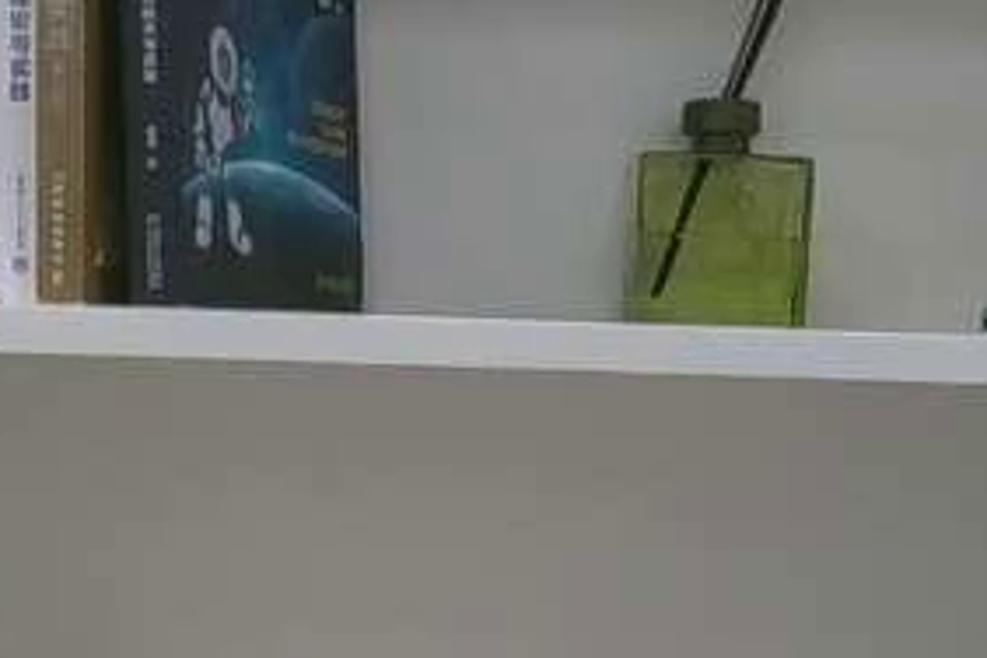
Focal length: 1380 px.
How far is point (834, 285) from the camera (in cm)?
75.2
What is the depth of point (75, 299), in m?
0.55
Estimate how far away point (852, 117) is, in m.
0.74
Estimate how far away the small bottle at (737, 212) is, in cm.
71.0
